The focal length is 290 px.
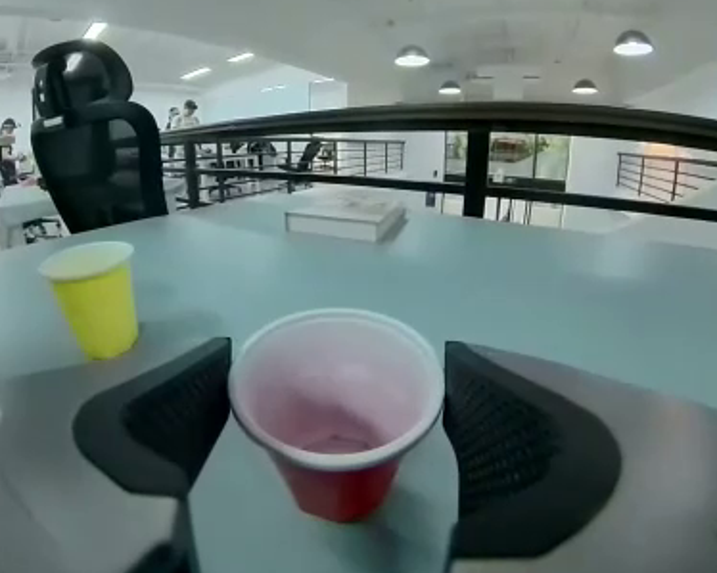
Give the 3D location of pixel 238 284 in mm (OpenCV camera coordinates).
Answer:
(-136, 2, 319)

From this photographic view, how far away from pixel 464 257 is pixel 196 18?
12.633 feet

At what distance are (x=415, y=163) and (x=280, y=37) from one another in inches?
187.79

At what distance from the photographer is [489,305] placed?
0.962 feet

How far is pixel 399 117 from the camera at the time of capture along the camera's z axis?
28.97 inches

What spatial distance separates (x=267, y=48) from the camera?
301.1 centimetres

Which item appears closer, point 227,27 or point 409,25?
point 227,27

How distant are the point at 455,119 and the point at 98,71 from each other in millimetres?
895

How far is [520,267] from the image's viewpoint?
37.8 centimetres

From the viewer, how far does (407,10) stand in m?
3.577

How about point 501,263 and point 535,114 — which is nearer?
point 501,263

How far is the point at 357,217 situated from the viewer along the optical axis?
1.505ft

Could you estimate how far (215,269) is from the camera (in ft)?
1.153

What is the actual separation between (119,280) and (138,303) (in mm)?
101

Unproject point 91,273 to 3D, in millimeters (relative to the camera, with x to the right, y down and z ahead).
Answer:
(-183, 2, 158)

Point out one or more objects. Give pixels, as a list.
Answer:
- red cup (334, 428)

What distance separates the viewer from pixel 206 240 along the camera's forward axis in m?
0.447

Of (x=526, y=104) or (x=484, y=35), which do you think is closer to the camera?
(x=526, y=104)
